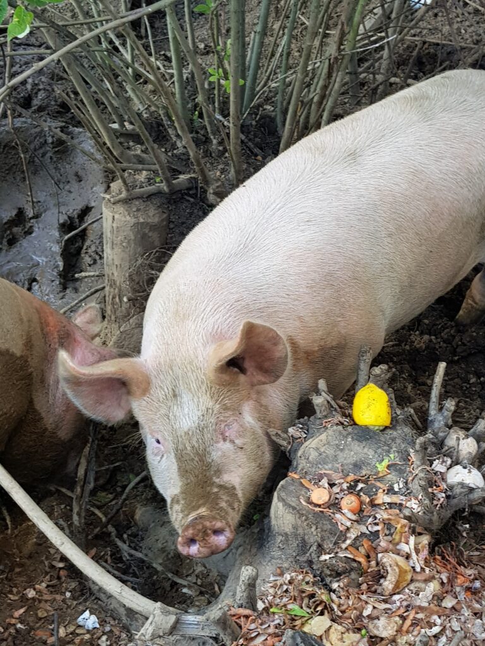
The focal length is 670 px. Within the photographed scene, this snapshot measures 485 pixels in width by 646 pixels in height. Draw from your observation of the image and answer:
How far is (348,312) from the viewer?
2.92 meters

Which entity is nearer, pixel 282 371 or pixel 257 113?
pixel 282 371

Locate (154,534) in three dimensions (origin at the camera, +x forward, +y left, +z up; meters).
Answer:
(3.05, 0.40, -0.96)

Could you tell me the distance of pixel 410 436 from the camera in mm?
2289

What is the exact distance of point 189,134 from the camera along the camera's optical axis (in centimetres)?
394

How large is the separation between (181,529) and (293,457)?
0.47 m

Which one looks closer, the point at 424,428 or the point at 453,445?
the point at 453,445

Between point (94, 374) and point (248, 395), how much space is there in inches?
23.1

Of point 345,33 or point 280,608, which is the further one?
point 345,33

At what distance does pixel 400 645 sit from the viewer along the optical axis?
187cm

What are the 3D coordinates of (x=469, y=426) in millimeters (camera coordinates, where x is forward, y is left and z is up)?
(3479, -1176, -535)

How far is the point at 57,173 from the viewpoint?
503 cm

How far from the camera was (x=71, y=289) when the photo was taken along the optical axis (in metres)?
4.68

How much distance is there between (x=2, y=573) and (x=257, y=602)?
1.29m

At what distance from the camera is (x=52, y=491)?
3.26 m

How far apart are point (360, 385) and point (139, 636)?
1.19m

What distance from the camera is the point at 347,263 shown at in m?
2.93

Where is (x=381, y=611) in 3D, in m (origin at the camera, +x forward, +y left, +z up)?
(1.95, -0.40, -0.84)

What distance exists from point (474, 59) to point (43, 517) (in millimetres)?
4147

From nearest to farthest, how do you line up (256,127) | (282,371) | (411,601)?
(411,601) < (282,371) < (256,127)

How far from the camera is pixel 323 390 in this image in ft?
8.21

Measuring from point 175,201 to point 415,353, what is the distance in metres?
1.72

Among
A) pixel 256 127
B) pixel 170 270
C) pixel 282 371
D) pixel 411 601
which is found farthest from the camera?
pixel 256 127
